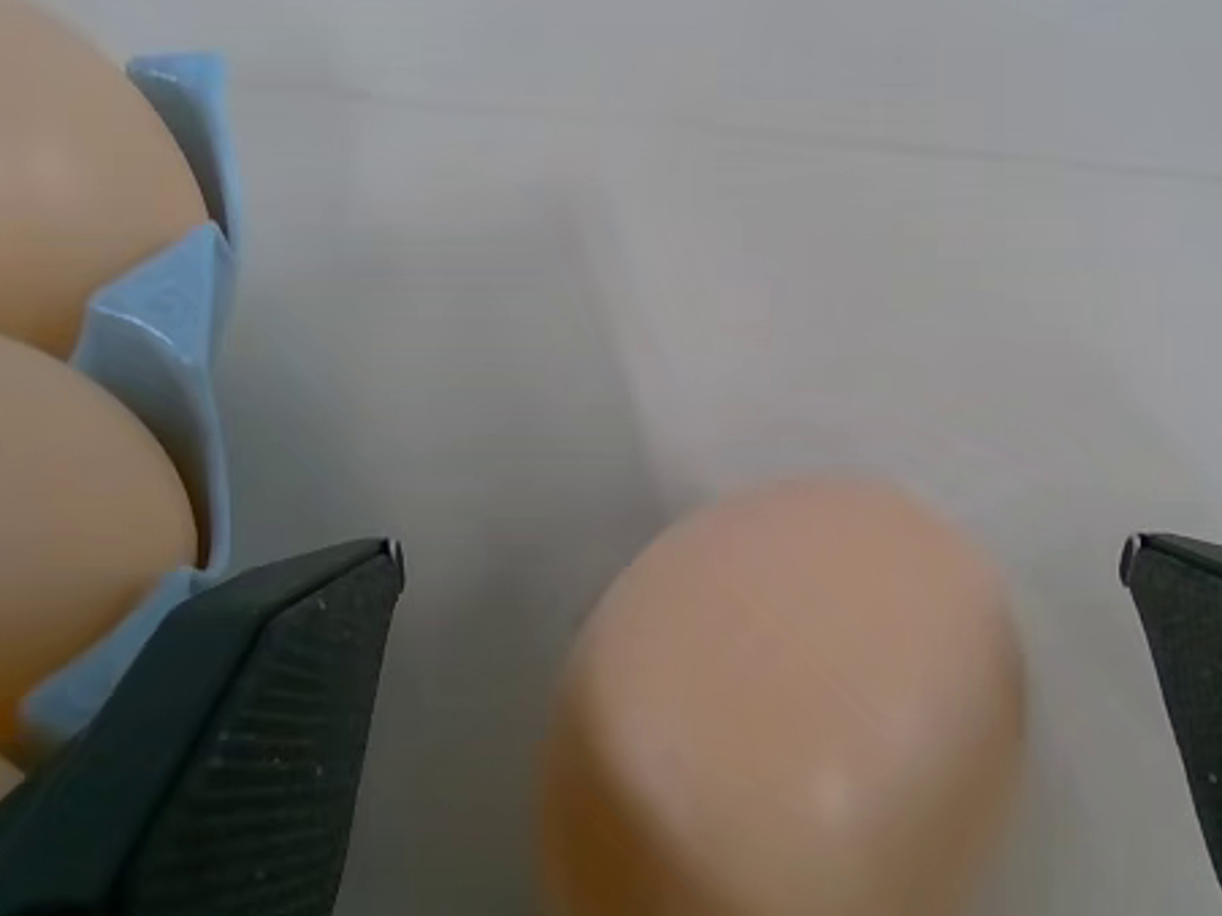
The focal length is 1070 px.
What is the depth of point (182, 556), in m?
0.093
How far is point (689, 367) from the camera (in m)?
0.152
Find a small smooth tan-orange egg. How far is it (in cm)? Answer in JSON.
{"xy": [787, 733], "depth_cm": 8.0}
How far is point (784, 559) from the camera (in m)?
0.087
